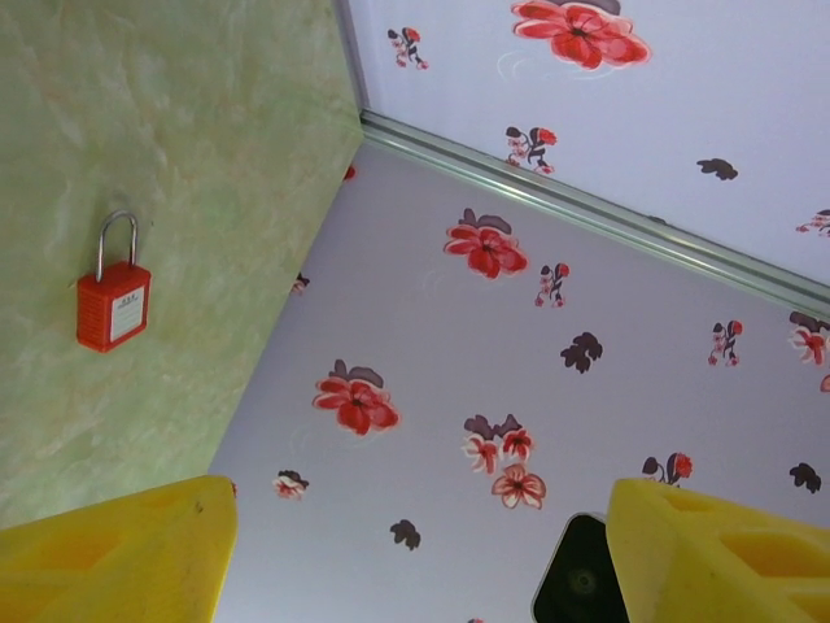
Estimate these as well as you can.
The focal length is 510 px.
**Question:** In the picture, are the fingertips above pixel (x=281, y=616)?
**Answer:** yes

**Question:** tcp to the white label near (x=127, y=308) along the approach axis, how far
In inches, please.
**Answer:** 8.1 in

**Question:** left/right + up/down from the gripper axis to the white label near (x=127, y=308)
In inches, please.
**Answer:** left: 7.3 in, then down: 3.2 in

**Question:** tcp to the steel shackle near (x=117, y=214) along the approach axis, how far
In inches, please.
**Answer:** 8.7 in

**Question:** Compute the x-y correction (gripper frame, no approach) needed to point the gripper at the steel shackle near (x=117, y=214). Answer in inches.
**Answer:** left: 7.2 in, then down: 1.0 in

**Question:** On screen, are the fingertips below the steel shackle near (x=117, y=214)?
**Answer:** yes

